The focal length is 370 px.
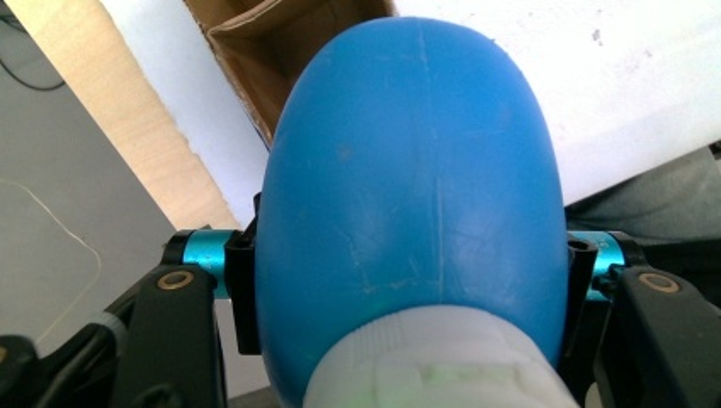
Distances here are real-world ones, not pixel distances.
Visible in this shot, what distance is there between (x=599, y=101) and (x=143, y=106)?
0.469 m

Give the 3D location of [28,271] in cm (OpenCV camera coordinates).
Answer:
(-115.2, 23.3, 126.7)

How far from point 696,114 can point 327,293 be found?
492 millimetres

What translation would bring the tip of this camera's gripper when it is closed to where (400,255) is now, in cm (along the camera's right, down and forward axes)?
(-0.3, 0.2, -4.9)

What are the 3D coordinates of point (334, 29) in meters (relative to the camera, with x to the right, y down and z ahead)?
(-0.025, -0.164, 0.347)

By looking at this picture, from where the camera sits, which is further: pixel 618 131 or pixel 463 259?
pixel 618 131

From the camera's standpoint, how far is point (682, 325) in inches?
2.40

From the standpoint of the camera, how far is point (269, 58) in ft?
1.070

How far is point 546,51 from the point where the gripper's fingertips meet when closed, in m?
0.337

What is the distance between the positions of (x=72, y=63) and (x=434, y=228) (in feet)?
1.466

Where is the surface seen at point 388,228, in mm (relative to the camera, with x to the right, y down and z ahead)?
(5, 4, 65)

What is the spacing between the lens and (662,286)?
0.235 ft

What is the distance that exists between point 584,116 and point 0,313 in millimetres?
1861

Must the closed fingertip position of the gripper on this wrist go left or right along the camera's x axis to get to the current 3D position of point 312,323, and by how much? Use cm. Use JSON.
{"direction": "left", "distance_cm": 1.8}

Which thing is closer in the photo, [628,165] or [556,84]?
[556,84]

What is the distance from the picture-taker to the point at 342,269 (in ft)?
0.215

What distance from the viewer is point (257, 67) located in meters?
0.265

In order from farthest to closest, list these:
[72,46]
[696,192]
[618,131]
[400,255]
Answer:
[696,192], [618,131], [72,46], [400,255]

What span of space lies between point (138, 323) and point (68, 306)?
1657mm

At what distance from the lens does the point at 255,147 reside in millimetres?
392

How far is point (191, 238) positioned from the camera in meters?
0.090

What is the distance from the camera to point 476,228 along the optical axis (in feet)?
0.216

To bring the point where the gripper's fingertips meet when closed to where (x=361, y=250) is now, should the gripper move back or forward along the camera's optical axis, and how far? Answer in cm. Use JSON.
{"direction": "back", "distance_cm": 4.8}

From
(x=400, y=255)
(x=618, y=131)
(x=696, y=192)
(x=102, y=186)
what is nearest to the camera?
(x=400, y=255)

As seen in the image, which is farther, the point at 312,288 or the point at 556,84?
the point at 556,84

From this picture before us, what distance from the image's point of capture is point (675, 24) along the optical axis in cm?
35.2

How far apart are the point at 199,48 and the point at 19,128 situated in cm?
114.3
